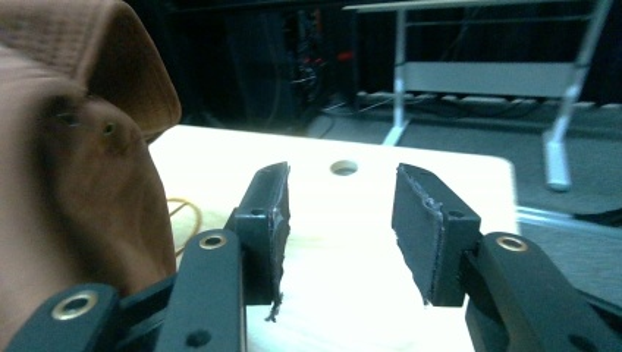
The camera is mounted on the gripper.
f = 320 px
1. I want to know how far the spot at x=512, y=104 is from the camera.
191.8 cm
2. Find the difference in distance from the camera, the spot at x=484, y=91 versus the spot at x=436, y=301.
146.8 cm
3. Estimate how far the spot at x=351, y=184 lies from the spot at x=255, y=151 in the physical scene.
22.5 cm
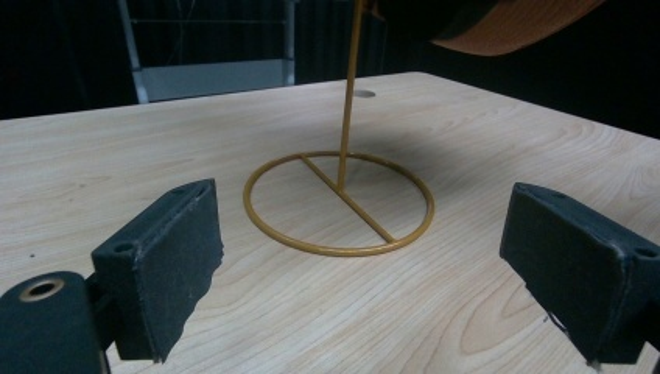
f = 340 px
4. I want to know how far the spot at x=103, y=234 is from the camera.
23.0 cm
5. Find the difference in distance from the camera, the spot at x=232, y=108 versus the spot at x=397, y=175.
13.9 cm
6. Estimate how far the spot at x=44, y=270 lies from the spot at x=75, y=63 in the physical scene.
147.0 cm
